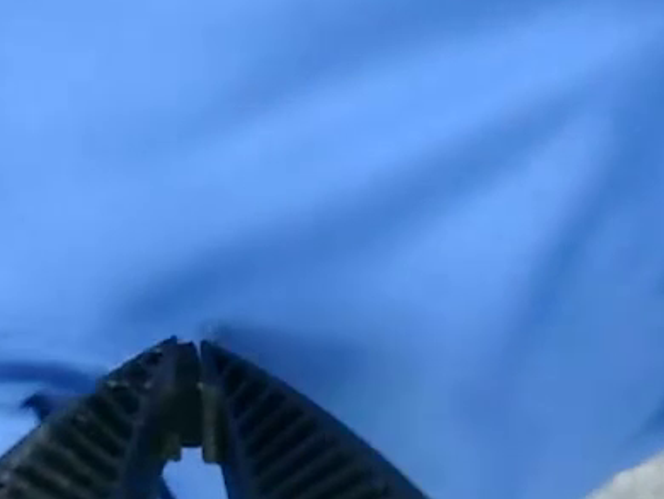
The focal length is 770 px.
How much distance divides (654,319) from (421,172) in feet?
0.16

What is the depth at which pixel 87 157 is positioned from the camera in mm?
118

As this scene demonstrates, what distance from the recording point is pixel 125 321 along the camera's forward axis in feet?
0.42

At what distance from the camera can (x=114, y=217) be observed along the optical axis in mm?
122

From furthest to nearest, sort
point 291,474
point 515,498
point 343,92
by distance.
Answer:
point 515,498 > point 343,92 > point 291,474

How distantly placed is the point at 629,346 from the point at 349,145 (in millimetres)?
61

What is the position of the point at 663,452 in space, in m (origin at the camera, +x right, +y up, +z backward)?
(0.063, -0.039, -0.155)

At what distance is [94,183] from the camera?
4.71 inches

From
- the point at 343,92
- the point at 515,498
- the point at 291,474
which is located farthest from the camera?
the point at 515,498

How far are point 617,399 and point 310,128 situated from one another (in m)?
0.07

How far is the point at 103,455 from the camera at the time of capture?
9.9cm

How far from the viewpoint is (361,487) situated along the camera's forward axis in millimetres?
97

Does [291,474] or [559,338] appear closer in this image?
[291,474]

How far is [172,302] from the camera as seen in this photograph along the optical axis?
0.423ft

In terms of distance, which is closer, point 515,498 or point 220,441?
point 220,441

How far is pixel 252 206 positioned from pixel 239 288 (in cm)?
1.5

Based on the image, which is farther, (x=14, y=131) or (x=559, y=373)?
(x=559, y=373)

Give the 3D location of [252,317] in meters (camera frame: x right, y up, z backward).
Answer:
(-0.014, -0.012, -0.132)

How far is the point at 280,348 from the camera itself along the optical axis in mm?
134

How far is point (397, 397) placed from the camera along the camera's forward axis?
0.455 ft

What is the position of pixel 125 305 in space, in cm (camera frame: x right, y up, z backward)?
(-3.5, -1.0, -12.8)
